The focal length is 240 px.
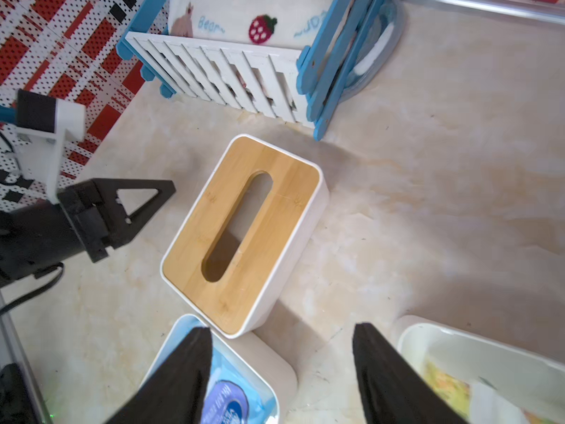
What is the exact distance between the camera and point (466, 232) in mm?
231

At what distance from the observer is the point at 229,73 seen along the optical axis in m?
0.277

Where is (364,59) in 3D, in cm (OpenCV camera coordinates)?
(10.2, -17.6, 29.3)

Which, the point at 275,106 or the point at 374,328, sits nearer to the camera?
the point at 374,328

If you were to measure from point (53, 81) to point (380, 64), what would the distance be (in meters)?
0.529

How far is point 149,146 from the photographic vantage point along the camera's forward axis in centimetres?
40.1

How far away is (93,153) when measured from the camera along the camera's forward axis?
0.492 m

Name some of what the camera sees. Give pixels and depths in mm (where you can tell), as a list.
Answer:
- blue tissue paper pack (228, 404): 203 mm
- bamboo-lidded box (249, 227)
- yellow tissue paper pack (444, 389)

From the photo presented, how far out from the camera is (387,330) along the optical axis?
0.231 m

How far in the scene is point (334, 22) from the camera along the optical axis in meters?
0.222

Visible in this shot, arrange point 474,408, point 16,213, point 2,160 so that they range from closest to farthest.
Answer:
point 474,408
point 16,213
point 2,160

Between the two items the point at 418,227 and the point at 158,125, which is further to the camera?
the point at 158,125

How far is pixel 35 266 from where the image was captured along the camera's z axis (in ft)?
0.688

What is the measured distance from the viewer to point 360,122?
0.964 feet

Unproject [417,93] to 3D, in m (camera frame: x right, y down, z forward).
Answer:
(0.160, -0.131, 0.281)

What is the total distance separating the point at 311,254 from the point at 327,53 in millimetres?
200

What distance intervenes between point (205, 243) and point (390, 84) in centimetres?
28.4

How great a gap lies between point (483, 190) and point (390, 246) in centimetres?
10.1
